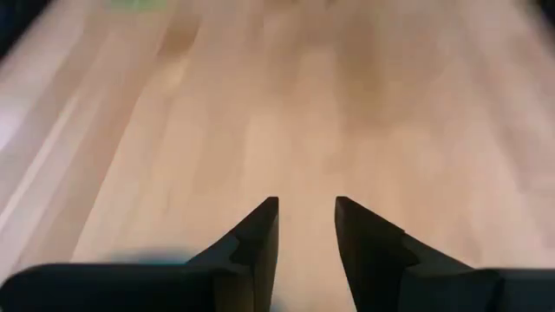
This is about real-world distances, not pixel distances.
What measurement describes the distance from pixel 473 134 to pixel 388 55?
0.132 m

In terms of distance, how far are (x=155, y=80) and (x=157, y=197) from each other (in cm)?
16.4

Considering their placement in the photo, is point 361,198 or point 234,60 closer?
point 361,198

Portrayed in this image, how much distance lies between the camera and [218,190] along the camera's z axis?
0.862 ft

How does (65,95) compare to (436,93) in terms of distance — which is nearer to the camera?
(436,93)

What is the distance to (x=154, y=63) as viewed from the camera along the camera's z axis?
1.207ft

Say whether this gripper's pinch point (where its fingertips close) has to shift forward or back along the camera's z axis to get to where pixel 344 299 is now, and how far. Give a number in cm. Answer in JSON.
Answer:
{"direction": "forward", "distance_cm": 9.6}

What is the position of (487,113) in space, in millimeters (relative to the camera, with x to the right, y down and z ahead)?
(205, -45, 274)

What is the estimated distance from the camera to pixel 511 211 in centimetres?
22.5

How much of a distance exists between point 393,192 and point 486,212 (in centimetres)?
7.3

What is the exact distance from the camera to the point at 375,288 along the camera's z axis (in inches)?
2.83

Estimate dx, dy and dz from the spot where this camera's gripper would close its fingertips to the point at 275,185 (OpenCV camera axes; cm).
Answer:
(-1.4, 0.6, 14.9)

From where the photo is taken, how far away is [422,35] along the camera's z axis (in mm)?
342

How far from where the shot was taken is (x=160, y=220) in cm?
25.3

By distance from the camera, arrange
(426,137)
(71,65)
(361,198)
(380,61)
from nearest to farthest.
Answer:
(361,198)
(426,137)
(380,61)
(71,65)

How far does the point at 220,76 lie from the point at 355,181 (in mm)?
205

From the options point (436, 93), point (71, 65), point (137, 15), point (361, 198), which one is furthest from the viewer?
point (137, 15)

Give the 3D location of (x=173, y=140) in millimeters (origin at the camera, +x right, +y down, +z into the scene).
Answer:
(-113, -19, 298)

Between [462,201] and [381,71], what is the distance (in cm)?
16.4

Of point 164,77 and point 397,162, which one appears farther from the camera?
point 164,77

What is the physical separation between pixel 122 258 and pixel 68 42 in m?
0.363

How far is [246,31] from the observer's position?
15.06 inches

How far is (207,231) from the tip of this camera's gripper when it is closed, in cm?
15.8

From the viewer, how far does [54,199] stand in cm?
27.7

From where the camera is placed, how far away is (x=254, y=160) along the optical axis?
0.275 m

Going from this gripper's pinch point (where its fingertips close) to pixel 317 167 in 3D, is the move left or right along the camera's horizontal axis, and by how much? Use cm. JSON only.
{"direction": "right", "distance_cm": 2.5}

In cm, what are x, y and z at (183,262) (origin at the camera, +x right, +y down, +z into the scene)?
(-8.0, 8.5, 23.2)
